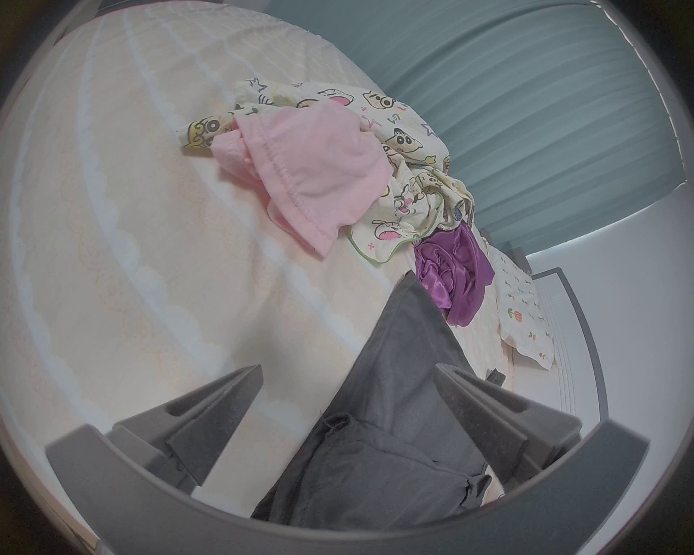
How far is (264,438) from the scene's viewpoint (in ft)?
0.289

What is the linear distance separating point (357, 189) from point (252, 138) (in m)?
0.089

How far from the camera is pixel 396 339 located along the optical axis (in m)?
0.180

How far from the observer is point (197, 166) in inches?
4.13

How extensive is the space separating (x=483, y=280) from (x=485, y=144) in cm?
129.3

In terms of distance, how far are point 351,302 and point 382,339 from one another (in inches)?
1.83

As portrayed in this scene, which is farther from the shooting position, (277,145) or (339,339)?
(339,339)

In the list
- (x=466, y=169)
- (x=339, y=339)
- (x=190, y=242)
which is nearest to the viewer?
(x=190, y=242)

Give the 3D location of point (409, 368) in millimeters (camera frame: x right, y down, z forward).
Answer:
(66, 96, 180)

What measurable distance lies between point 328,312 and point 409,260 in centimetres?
16.0

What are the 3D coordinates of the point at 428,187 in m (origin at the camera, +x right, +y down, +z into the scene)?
(0.104, -0.115, 0.214)

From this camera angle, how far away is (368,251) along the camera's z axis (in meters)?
0.193

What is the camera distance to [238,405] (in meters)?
0.067

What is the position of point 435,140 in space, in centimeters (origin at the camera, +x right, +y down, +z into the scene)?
(12.1, -18.7, 20.5)

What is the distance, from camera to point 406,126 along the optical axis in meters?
0.196

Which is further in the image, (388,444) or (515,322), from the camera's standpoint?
(515,322)

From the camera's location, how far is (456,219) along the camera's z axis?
0.225 meters

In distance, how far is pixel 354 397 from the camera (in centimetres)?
13.4

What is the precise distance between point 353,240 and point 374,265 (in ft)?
0.119

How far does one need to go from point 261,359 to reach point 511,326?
2.752 feet

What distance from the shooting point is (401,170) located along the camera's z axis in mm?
168

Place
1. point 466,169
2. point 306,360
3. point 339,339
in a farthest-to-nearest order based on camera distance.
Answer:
point 466,169 > point 339,339 > point 306,360

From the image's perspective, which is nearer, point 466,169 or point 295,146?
point 295,146
